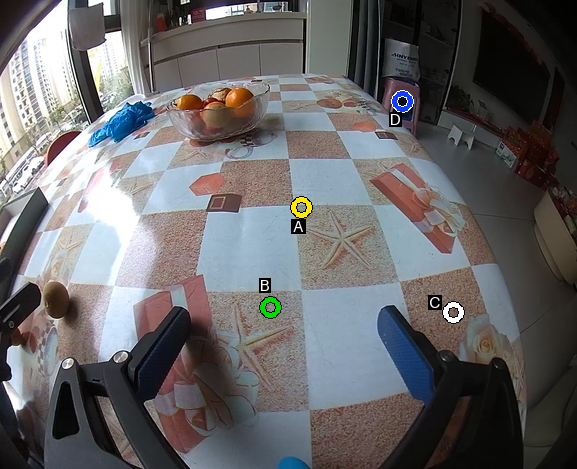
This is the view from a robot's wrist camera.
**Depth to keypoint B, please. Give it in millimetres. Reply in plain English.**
Looking through the camera, keypoint B is about 117 mm away.

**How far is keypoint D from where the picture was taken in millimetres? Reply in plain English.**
In camera coordinates, keypoint D has a depth of 1173 mm.

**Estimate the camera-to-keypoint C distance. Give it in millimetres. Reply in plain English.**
Keypoint C appears at a camera distance of 104 mm.

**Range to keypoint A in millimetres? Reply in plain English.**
From the lens, keypoint A is about 160 mm away.

